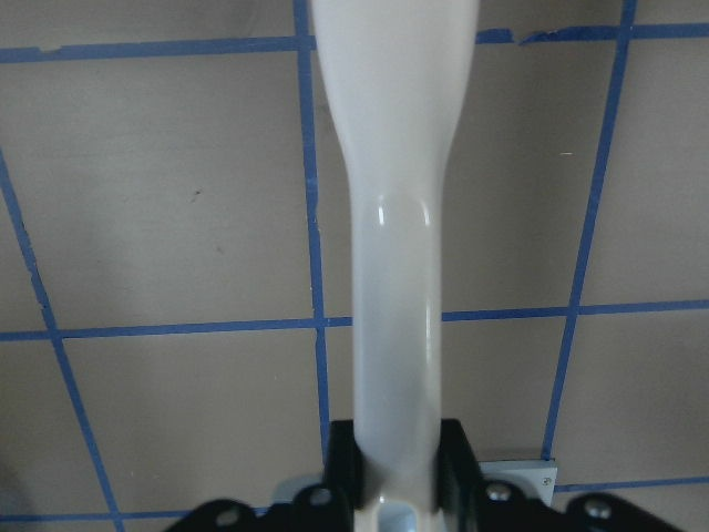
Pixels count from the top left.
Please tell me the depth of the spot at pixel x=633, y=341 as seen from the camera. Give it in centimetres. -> 50.2 cm.
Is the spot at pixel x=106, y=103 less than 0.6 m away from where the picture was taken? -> Yes.
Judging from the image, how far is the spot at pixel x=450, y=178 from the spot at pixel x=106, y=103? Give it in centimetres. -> 27.3 cm.
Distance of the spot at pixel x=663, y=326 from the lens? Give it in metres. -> 0.495 m.
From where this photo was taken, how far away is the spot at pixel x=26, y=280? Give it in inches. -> 17.7 in.
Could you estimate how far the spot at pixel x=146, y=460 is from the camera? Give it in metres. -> 0.547 m.
